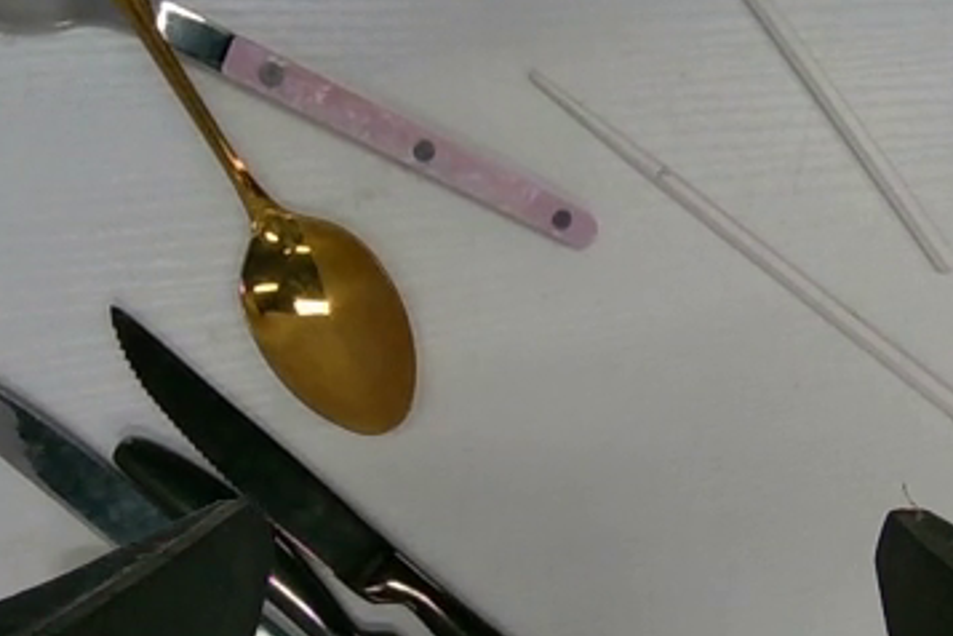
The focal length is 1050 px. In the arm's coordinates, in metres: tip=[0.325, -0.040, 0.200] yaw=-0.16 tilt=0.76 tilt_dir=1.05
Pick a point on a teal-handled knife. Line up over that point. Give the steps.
Teal-handled knife: at (14, 431)
Where the gripper would land: (417, 368)
Gap right in the image ~ -0.111 m
Gap up in the image ~ -0.016 m
Image right, in the arm's axes = (cos(yaw), sin(yaw)) = (cos(-0.16), sin(-0.16)) = (0.987, -0.159)
Image up, in the arm's axes = (-sin(yaw), cos(yaw)) = (0.159, 0.987)
Move = gap right * image right + gap up * image up = -0.111 * (0.987, -0.159) + (-0.016) * (0.159, 0.987) = (-0.112, 0.002) m
New position = tip + move = (0.325, -0.040) + (-0.112, 0.002) = (0.213, -0.038) m
Length of the move = sqrt((-0.112)**2 + 0.002**2) = 0.112 m
Already lined up (within 0.02 m)? 0.112 >= 0.02, so no
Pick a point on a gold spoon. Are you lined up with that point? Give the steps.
Gold spoon: at (329, 319)
Where the gripper would land: (417, 368)
Gap right in the image ~ -0.025 m
Gap up in the image ~ 0.015 m
Image right, in the arm's axes = (cos(yaw), sin(yaw)) = (cos(-0.16), sin(-0.16)) = (0.987, -0.159)
Image up, in the arm's axes = (-sin(yaw), cos(yaw)) = (0.159, 0.987)
Move = gap right * image right + gap up * image up = -0.025 * (0.987, -0.159) + 0.015 * (0.159, 0.987) = (-0.022, 0.019) m
New position = tip + move = (0.325, -0.040) + (-0.022, 0.019) = (0.303, -0.021) m
Length of the move = sqrt((-0.022)**2 + 0.019**2) = 0.029 m
Lined up (within 0.02 m)? 0.029 >= 0.02, so no
